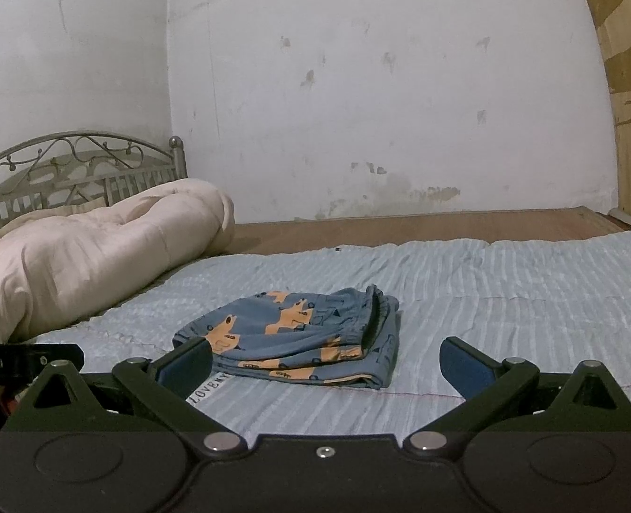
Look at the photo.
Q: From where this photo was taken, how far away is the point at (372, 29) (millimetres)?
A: The depth is 1385 millimetres.
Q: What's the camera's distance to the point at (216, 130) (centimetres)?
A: Maybe 184.8 centimetres.
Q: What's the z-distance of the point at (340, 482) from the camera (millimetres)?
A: The depth is 46 millimetres.
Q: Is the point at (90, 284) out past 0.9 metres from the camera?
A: No.
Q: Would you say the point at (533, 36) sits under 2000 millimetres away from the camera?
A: Yes.
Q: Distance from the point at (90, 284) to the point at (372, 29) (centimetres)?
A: Best guess: 154.5 centimetres.
